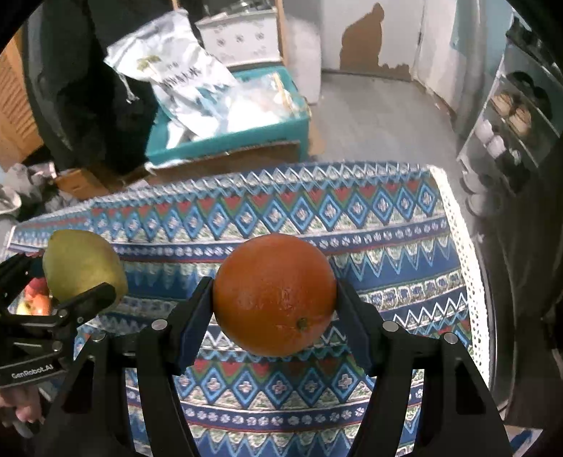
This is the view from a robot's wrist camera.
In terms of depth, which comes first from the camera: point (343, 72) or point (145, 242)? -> Point (145, 242).
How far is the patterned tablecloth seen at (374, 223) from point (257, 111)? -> 33.0 centimeters.
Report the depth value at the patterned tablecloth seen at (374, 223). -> 26.9 centimeters.
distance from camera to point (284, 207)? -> 28.4 centimeters.
